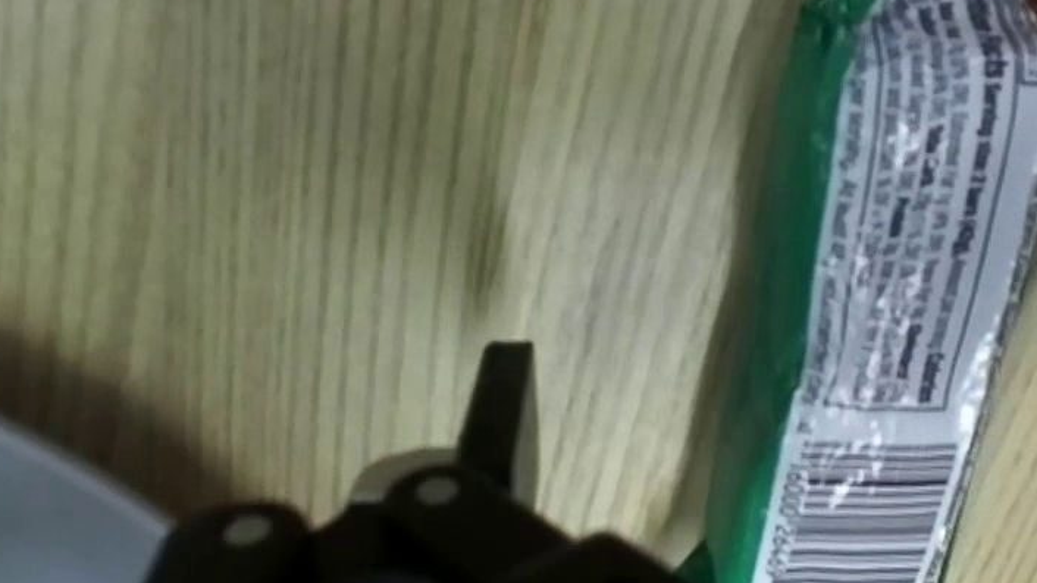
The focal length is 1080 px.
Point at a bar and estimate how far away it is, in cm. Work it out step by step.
Position in the image: (923, 212)
Opposite edges: (756, 224), (1027, 272)
Span in pixels = sqrt((1027 - 756)^2 + (272 - 224)^2) = 275 px
Physical span ≈ 4.1 cm
Distance from the camera = focal length * physical span / span in pixels = 1080 * 4.1 / 275 = 16.1 cm
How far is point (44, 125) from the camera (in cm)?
16.7
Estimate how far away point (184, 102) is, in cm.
16.8
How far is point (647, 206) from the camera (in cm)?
18.1
